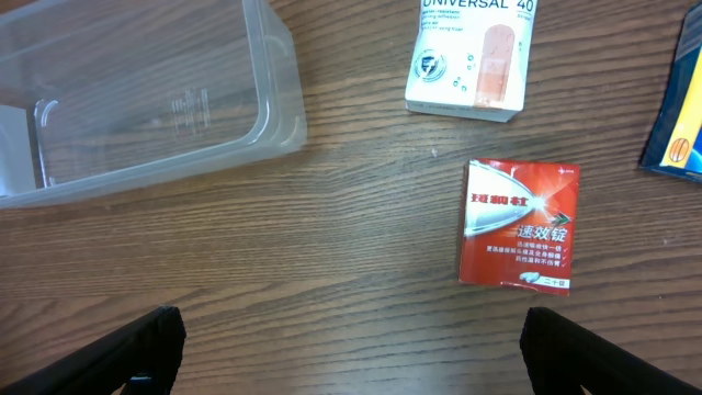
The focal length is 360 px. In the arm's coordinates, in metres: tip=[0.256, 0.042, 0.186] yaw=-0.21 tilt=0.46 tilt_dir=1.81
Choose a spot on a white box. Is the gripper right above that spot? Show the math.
White box: at (466, 81)
Going straight down, the gripper lands at: (400, 236)
Error right in the image ≈ 0.046 m
Error up in the image ≈ 0.110 m
Image right, in the arm's axes = (cos(yaw), sin(yaw)) = (cos(-0.21), sin(-0.21)) = (0.978, -0.208)
Image up, in the arm's axes = (-sin(yaw), cos(yaw)) = (0.208, 0.978)
Move = error right * image right + error up * image up = 0.046 * (0.978, -0.208) + 0.110 * (0.208, 0.978) = (0.068, 0.098) m
New position = tip + move = (0.256, 0.042) + (0.068, 0.098) = (0.324, 0.140) m
Length of the move = sqrt(0.068^2 + 0.098^2) = 0.119 m
Lined up (within 0.02 m)? 0.119 >= 0.02, so no
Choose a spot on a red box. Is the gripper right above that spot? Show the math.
Red box: at (520, 198)
Going straight down, the gripper lands at: (400, 236)
Error right in the image ≈ 0.081 m
Error up in the image ≈ 0.033 m
Image right, in the arm's axes = (cos(yaw), sin(yaw)) = (cos(-0.21), sin(-0.21)) = (0.978, -0.208)
Image up, in the arm's axes = (-sin(yaw), cos(yaw)) = (0.208, 0.978)
Move = error right * image right + error up * image up = 0.081 * (0.978, -0.208) + 0.033 * (0.208, 0.978) = (0.086, 0.015) m
New position = tip + move = (0.256, 0.042) + (0.086, 0.015) = (0.342, 0.057) m
Length of the move = sqrt(0.086^2 + 0.015^2) = 0.087 m
Lined up (within 0.02 m)? 0.087 >= 0.02, so no
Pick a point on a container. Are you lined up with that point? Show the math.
Container: at (151, 92)
Going straight down, the gripper lands at: (400, 236)
Error right in the image ≈ -0.239 m
Error up in the image ≈ 0.130 m
Image right, in the arm's axes = (cos(yaw), sin(yaw)) = (cos(-0.21), sin(-0.21)) = (0.978, -0.208)
Image up, in the arm's axes = (-sin(yaw), cos(yaw)) = (0.208, 0.978)
Move = error right * image right + error up * image up = -0.239 * (0.978, -0.208) + 0.130 * (0.208, 0.978) = (-0.207, 0.177) m
New position = tip + move = (0.256, 0.042) + (-0.207, 0.177) = (0.049, 0.219) m
Length of the move = sqrt((-0.207)^2 + 0.177^2) = 0.272 m
Lined up (within 0.02 m)? 0.272 >= 0.02, so no
